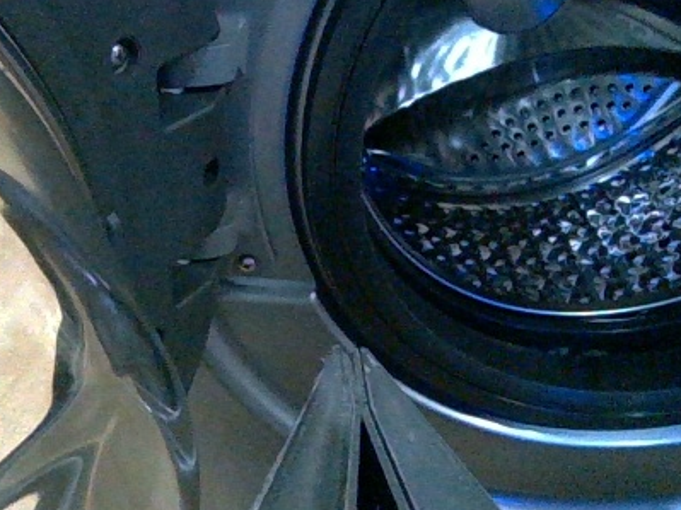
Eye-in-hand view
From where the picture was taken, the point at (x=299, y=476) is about 7.3 cm away.
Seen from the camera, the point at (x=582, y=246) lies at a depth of 65.6 cm.
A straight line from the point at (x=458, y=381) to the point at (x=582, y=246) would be 28.2 cm long.
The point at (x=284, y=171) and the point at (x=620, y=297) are 37.0 cm apart.
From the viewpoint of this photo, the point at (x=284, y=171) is 33.2 cm away.
